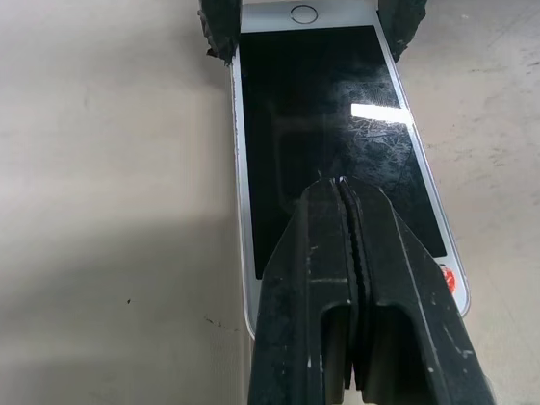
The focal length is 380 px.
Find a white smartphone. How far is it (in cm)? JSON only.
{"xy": [322, 109], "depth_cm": 11.8}
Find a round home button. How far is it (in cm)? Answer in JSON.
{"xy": [303, 14], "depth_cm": 13.6}
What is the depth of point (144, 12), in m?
0.154
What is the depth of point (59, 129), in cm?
12.8
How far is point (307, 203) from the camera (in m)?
0.083
